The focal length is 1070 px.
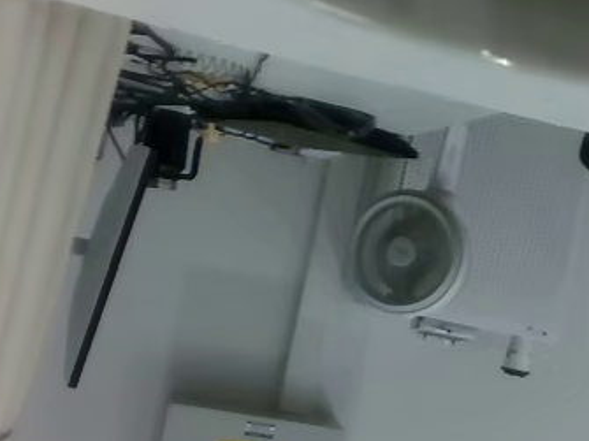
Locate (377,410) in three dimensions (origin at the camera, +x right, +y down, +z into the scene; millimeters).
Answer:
(235, 544, 3036)

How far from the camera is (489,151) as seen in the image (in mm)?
2664

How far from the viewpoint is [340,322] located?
9.873ft

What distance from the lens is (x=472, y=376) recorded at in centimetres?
304.7

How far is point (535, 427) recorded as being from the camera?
3.069m

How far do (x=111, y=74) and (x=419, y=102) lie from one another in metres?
0.499

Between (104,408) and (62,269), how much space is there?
227.0 centimetres

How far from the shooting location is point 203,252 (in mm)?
2974

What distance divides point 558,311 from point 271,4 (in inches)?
90.77

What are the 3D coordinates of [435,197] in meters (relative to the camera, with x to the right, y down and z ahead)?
(0.319, -0.053, 2.417)

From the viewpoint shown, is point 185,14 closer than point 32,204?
Yes

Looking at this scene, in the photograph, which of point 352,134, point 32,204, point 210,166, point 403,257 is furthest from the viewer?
point 210,166

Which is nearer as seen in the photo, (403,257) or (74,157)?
(74,157)

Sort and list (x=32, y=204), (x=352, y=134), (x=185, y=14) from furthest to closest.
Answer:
(x=352, y=134), (x=32, y=204), (x=185, y=14)

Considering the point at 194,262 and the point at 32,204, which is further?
the point at 194,262

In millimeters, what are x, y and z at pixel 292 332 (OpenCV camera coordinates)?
(-5, 317, 3005)

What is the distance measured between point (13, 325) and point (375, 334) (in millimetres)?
2313

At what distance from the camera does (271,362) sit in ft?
9.872

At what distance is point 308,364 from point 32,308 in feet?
7.478

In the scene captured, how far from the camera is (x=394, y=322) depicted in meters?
3.020

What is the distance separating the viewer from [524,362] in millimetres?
2971

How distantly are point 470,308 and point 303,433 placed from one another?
0.651m

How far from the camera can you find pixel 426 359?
3035 mm
